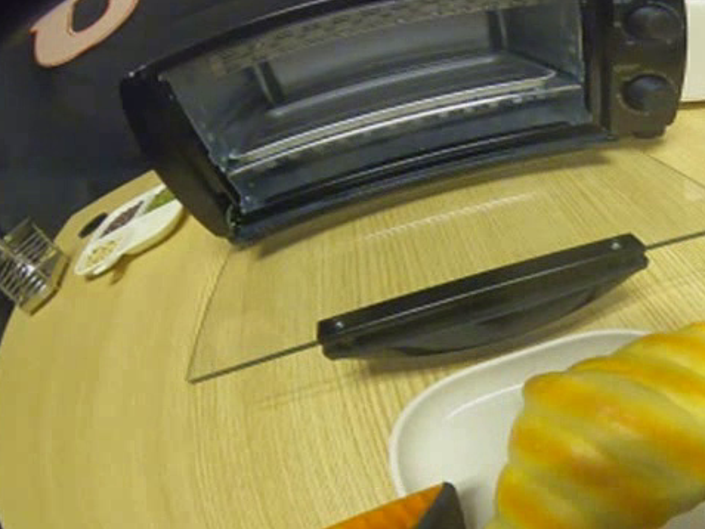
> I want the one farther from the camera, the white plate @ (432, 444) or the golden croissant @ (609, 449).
white plate
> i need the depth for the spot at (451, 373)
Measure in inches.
8.3
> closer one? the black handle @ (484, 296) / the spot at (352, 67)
black handle @ (484, 296)
